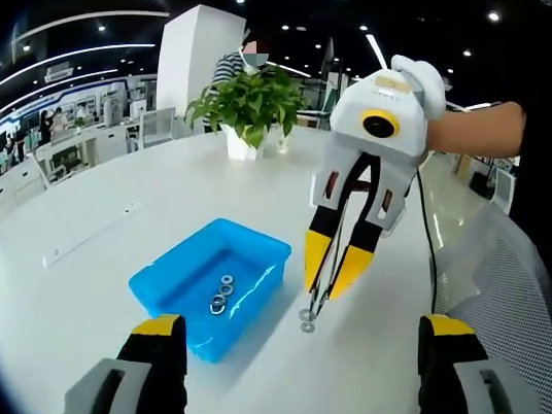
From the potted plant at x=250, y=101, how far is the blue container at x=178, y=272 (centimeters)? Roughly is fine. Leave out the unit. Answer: 51
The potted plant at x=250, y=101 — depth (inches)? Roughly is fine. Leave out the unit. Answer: 23
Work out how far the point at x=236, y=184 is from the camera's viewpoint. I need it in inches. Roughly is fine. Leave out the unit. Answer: 22
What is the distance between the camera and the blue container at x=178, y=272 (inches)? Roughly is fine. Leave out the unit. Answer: 10
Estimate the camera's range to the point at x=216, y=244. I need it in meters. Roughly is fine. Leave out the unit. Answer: 0.31
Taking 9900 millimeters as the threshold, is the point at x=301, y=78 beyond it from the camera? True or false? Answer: false
